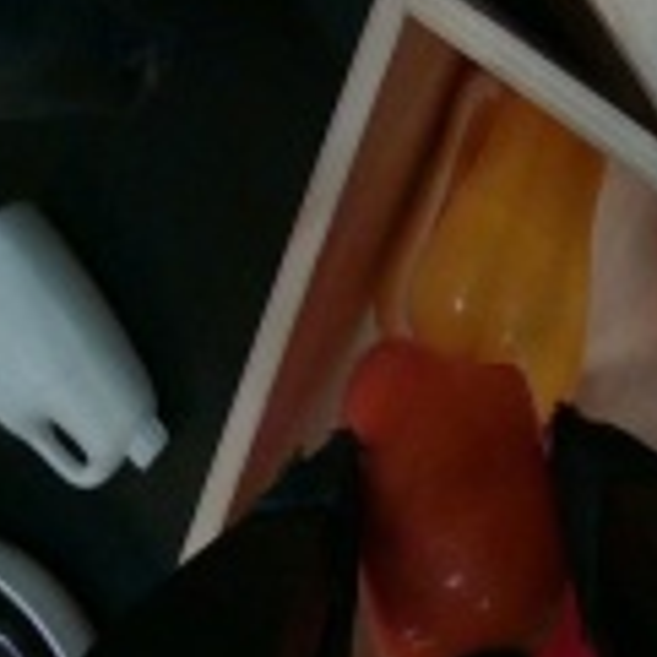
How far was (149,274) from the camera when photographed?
29.8 centimetres

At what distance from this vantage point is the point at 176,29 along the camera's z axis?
29.0cm

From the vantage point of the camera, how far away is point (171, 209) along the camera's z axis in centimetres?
29.5

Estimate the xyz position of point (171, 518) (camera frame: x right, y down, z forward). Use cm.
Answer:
(-5.4, 4.9, 30.0)

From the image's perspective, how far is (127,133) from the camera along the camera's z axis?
0.975 feet

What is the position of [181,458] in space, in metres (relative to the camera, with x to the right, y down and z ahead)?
(-0.050, 0.034, 0.299)

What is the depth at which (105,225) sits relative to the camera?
0.301m

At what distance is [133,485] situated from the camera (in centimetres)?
30.3

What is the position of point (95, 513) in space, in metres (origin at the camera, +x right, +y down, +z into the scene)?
(-0.081, 0.049, 0.307)

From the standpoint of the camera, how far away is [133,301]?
30.0 centimetres

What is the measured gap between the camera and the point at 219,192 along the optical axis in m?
0.290

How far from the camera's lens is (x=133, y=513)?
0.997 feet
